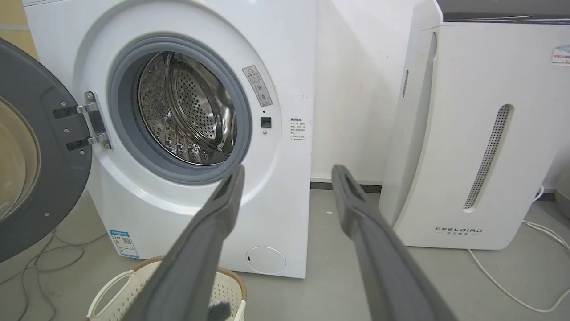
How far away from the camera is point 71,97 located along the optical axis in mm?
450

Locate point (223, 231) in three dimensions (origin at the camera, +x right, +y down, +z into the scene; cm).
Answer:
(-2.3, 2.8, 8.4)

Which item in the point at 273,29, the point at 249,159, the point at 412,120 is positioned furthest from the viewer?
the point at 412,120

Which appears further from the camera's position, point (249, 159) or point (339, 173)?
point (249, 159)

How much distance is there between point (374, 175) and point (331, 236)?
0.374 metres

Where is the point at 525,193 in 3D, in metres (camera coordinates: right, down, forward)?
(0.681, 0.100, 0.589)

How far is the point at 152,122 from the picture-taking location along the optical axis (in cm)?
61.5

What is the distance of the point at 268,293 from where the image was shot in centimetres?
61.8

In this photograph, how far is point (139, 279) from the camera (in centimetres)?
51.9

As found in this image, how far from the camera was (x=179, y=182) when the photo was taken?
558 millimetres

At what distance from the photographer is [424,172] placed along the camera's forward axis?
610 mm

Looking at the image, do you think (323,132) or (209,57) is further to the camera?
(323,132)

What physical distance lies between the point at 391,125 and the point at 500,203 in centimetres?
43.8

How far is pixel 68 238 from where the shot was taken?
81.6 centimetres

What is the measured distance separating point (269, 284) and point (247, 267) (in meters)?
0.083

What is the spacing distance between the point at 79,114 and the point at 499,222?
3.812ft

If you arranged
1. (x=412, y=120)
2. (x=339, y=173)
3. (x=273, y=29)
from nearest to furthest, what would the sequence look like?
(x=339, y=173) < (x=273, y=29) < (x=412, y=120)

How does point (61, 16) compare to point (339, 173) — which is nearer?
point (339, 173)

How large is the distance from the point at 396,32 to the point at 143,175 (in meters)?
0.942

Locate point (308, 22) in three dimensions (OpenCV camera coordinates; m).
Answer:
(0.040, -0.224, 0.360)

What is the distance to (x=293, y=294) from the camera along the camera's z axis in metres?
0.615

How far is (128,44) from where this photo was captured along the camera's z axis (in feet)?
1.427

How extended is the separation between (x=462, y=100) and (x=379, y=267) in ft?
2.064
